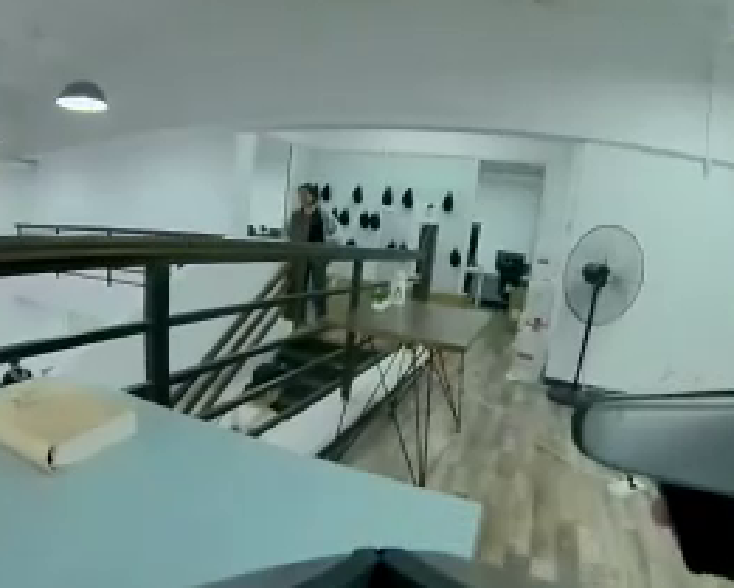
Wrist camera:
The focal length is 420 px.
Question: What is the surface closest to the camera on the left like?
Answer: A flat, light blue tabletop

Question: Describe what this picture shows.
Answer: A bright indoor space with a person standing near a dark-railed stairway, a table with thin metal legs, a standing fan, and a light blue surface in the foreground.

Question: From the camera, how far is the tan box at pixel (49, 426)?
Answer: 0.44 metres

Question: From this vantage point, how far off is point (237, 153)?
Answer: 4.70 metres

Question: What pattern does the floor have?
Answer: Wood-look planks

